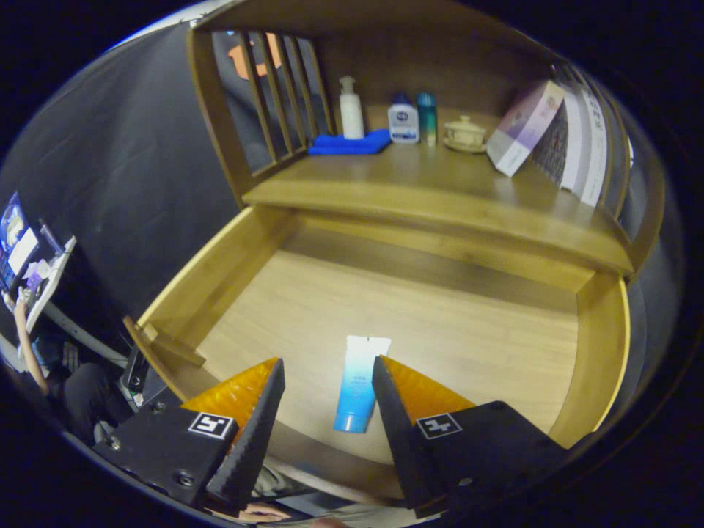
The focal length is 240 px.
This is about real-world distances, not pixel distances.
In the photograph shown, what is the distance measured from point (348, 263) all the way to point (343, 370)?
0.170 m

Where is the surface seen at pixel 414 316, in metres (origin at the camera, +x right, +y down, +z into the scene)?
(0.073, 0.069, 0.261)

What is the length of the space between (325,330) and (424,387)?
0.176m

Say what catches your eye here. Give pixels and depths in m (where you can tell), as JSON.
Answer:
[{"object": "tube", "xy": [359, 385], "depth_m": 0.193}, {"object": "countertop", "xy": [415, 183], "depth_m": 0.260}, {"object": "drawer", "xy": [598, 345]}]

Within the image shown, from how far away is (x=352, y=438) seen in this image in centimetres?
16.5

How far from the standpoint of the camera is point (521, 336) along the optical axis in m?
0.215

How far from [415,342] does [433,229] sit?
0.536 feet

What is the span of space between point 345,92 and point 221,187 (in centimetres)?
88.8

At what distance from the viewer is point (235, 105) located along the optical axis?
655 mm

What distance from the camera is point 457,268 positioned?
30.4 cm

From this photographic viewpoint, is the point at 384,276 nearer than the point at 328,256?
Yes

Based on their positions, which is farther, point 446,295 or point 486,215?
point 446,295

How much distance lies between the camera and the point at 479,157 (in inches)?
13.03

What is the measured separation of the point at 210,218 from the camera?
1024 millimetres

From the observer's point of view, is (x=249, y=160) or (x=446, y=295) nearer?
(x=446, y=295)

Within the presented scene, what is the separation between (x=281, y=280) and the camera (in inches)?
12.75

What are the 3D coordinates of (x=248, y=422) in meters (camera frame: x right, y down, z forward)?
(-0.040, 0.073, 0.067)

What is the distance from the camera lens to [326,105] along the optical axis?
0.399 m
